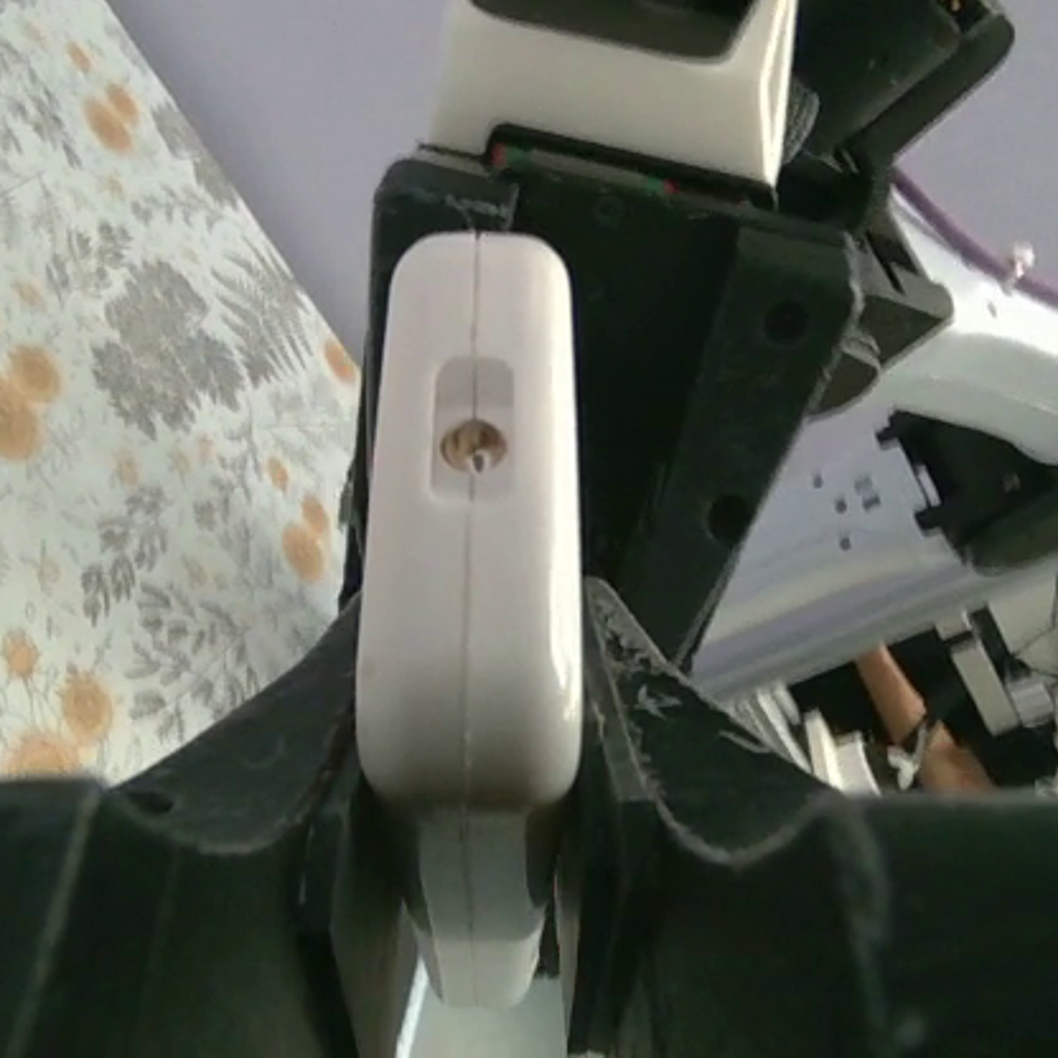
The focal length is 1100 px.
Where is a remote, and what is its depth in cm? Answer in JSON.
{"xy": [464, 527], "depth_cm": 9.3}
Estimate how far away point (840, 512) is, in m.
0.527
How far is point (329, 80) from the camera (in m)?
0.808
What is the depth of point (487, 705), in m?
0.087
